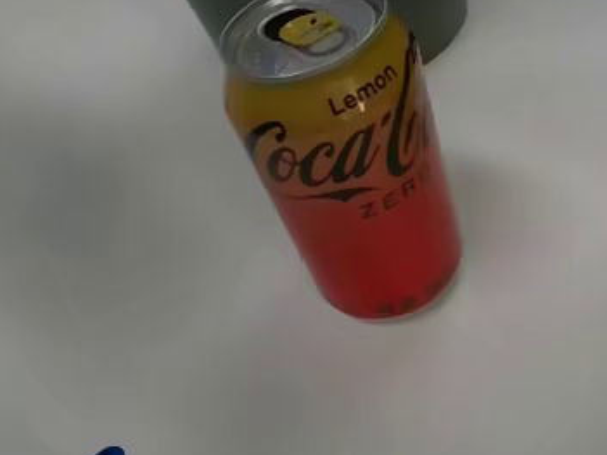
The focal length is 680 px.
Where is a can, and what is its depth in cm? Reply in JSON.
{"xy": [343, 149], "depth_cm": 21.5}
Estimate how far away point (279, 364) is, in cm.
29.4
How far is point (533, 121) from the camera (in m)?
0.353
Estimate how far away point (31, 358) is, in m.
0.327
